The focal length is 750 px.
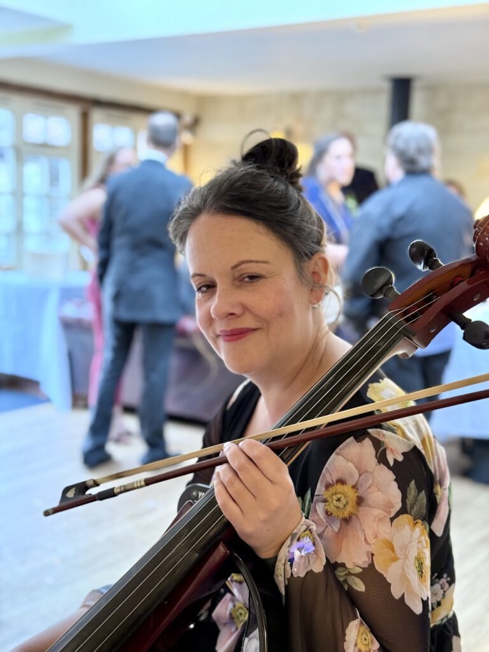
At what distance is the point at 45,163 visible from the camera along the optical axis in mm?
8398

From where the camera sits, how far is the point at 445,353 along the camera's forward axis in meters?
3.28

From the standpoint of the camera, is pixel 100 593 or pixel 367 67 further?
pixel 367 67

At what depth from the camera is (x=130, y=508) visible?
3105 mm

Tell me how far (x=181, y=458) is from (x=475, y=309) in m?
2.62

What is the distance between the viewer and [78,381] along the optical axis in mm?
4691

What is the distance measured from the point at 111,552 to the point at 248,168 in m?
1.91

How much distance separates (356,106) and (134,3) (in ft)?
15.6

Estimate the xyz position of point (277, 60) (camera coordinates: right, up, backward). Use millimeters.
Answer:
(326, 2638, -7449)

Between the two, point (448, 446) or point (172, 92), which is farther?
point (172, 92)

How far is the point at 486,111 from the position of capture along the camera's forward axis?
855 centimetres

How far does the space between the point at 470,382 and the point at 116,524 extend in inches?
95.2

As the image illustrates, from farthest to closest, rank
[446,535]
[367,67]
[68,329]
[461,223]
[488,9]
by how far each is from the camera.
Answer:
[367,67] > [68,329] > [488,9] > [461,223] > [446,535]

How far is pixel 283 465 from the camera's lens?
0.81m

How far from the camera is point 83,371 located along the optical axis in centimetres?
466

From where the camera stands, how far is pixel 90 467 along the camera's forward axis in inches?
141

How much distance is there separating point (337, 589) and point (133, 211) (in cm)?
276

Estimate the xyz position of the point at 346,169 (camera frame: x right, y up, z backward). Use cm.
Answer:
(53, 81, -385)

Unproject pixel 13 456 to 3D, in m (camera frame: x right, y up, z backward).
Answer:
(-1.15, -0.65, -3.73)

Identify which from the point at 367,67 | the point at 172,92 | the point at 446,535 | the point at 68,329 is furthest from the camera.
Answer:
the point at 172,92

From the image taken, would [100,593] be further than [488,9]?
No

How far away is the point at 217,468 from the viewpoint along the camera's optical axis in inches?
33.6

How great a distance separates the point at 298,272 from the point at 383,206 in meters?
2.11
